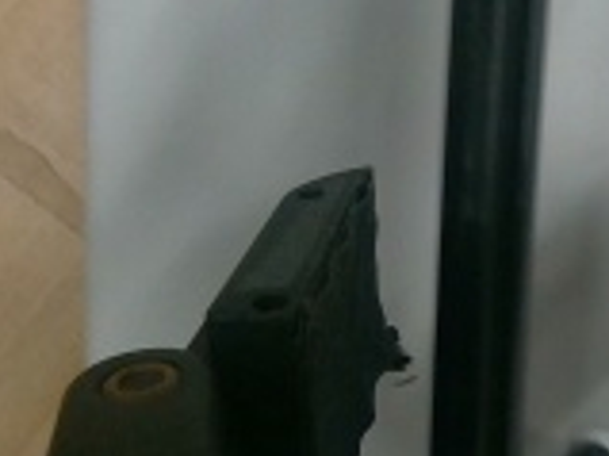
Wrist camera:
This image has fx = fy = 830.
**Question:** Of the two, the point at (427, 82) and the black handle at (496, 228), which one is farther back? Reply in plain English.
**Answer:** I think the point at (427, 82).

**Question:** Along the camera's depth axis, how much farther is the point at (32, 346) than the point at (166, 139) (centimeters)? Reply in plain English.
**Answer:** Something like 2.7 centimeters.

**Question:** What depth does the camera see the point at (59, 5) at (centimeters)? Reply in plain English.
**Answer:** It's about 17.5 centimeters away.

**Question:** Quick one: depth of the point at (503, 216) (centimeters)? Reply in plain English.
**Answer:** 9.0 centimeters or so.

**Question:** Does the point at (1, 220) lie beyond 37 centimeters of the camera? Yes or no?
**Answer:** no

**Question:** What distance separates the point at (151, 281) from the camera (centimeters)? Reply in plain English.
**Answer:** I'd say 16.6 centimeters.

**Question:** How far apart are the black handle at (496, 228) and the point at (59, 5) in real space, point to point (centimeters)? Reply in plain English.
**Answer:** Approximately 11.8 centimeters.

